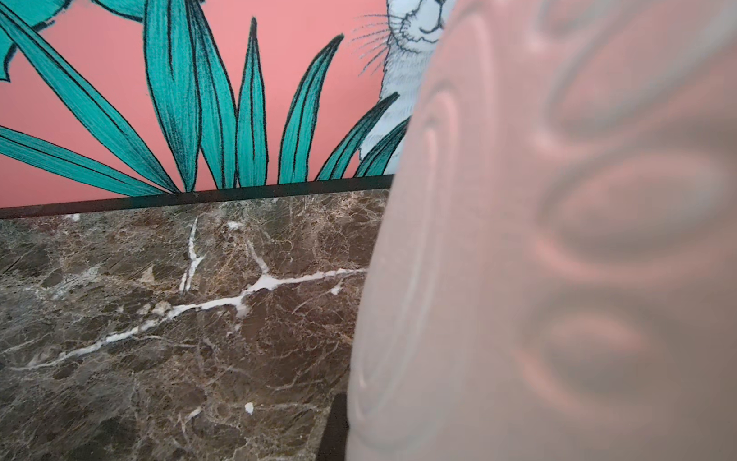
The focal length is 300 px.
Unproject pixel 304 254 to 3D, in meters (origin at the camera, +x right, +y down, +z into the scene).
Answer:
(-0.056, 0.019, 0.259)

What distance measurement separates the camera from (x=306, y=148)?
0.296 metres

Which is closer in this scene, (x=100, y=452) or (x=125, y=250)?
(x=100, y=452)

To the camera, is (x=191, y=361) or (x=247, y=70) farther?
(x=247, y=70)

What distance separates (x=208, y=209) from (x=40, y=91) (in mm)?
149

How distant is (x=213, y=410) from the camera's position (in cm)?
19.8

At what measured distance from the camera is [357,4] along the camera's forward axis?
213 mm

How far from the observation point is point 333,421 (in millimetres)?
84

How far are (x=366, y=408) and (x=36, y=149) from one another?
391 millimetres

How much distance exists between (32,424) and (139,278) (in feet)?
0.355

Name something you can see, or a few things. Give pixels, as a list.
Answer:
- white dimpled foam insole (588, 254)

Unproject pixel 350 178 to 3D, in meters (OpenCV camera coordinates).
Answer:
(-0.021, -0.052, 0.331)

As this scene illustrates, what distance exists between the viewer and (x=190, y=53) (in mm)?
224

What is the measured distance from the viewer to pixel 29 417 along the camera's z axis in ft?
0.647

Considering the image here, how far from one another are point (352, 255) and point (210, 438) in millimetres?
154

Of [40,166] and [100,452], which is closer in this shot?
[100,452]

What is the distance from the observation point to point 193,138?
0.911 ft

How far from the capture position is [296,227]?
0.902ft
